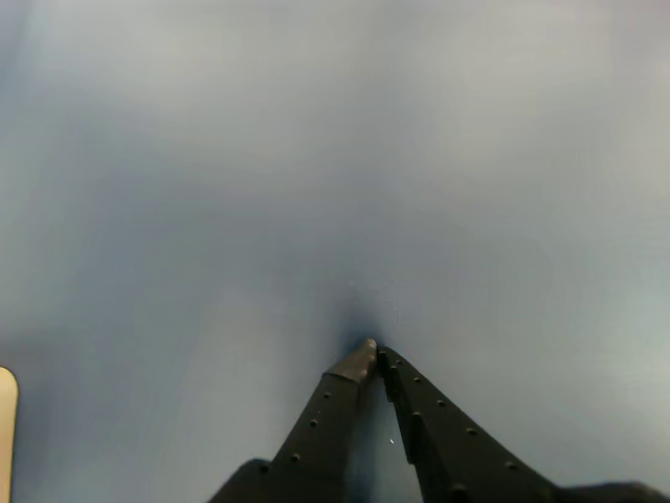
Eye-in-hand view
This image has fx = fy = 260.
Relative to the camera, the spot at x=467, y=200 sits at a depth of 5 in.
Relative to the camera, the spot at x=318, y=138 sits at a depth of 6 in.
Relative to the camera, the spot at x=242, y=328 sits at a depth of 5 in.
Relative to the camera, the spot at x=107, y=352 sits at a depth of 5 in.
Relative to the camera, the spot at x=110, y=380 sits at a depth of 5 in.
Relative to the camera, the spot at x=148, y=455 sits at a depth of 5 in.
